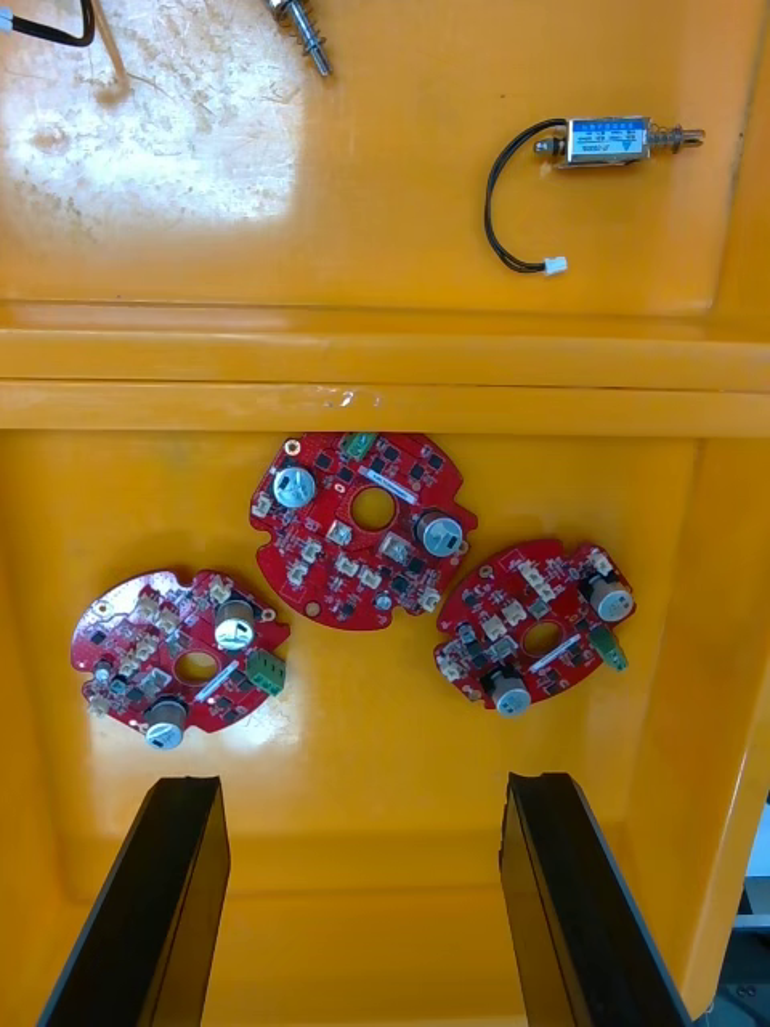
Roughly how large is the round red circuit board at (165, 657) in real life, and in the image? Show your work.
True size ~ 9.2 cm
Edge pixels: (83, 689), (275, 616)
Size in pixels = sqrt((275 - 83)**2 + (689 - 616)**2) = 205 px
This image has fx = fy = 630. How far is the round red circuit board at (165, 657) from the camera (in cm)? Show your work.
Distance = focal length * true size / size in pixels = 630 * 9.2 / 205 = 28.3 cm
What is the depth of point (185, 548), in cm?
27.1
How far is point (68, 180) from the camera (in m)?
0.23
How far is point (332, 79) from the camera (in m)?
0.22
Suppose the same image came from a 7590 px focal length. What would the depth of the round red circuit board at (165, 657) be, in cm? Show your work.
Distance = focal length * true size / size in pixels = 7590 * 9.2 / 205 = 340.6 cm
